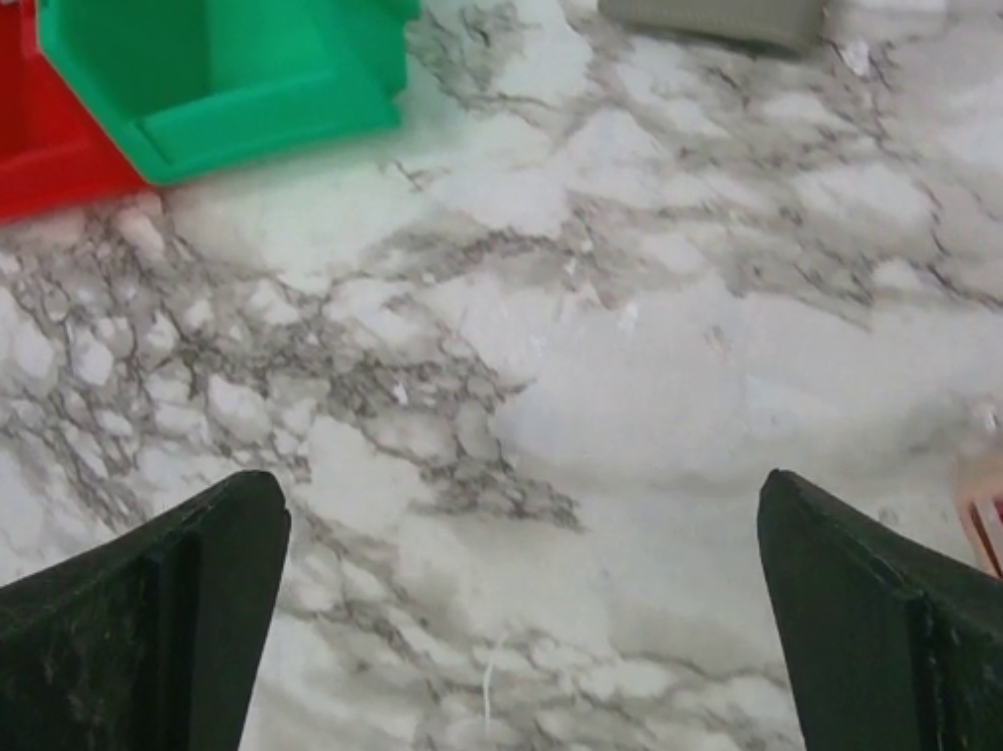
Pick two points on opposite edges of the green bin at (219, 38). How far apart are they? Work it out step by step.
Real size ~ 13.2 cm
Edge pixels: (40, 41), (403, 41)
Size in the image = 403 - 40 = 363 px
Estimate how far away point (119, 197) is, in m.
0.407
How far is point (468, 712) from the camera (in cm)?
33.0
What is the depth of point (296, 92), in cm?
31.2
